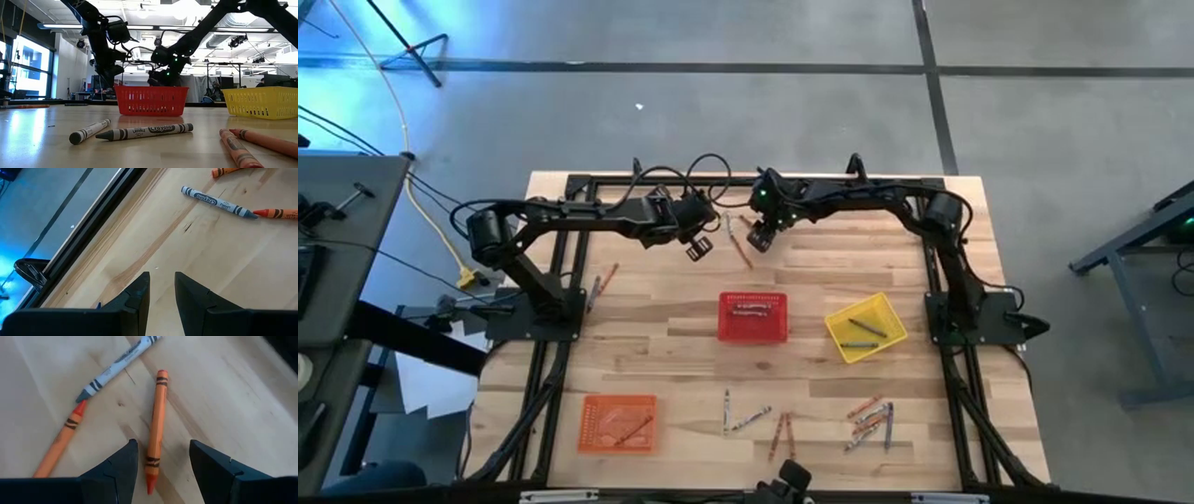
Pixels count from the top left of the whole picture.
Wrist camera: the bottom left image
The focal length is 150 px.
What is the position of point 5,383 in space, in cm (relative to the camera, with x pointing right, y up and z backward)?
(-13.0, 3.2, -13.1)

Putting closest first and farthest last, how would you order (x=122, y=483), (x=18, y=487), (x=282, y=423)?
(x=18, y=487)
(x=122, y=483)
(x=282, y=423)

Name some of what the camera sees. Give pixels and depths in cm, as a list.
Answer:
- grey crayon (118, 365): 12.3 cm
- orange crayon (155, 424): 11.3 cm

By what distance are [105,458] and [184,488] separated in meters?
0.06

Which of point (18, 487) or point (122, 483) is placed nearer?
point (18, 487)

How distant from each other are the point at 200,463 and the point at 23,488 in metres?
0.08

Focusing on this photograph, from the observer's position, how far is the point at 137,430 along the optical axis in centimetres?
11.8

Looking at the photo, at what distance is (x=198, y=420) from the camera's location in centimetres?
11.7

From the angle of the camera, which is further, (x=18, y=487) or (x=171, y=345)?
(x=171, y=345)

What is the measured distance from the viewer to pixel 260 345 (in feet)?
0.41

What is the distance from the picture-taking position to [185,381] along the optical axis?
0.402ft

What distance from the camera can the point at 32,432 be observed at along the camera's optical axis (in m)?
0.12

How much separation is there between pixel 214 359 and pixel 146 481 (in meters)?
0.11

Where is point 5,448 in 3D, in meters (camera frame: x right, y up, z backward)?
(-0.120, -0.023, -0.122)

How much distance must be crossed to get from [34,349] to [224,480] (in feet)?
0.59

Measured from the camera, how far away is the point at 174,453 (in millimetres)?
114

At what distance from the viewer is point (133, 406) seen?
122 mm

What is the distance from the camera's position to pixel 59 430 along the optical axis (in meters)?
0.12
